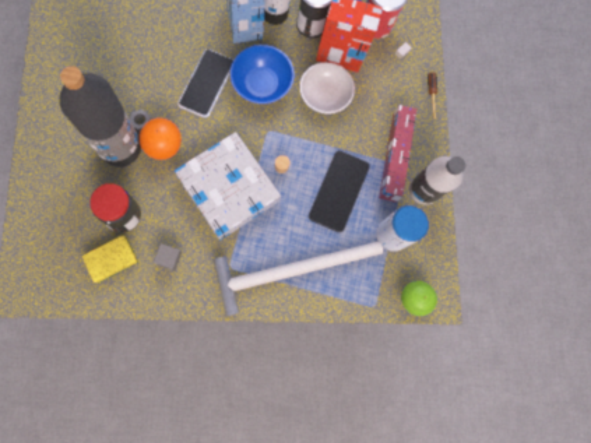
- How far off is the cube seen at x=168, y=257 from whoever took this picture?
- Depth: 96.8 cm.
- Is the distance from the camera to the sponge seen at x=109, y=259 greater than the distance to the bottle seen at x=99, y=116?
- yes
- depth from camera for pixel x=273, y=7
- Depth: 106.6 cm.
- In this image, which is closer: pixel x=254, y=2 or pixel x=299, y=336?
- Pixel x=254, y=2 is nearer the lens.
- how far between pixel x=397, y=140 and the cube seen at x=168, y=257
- That's roughly 50.3 cm.
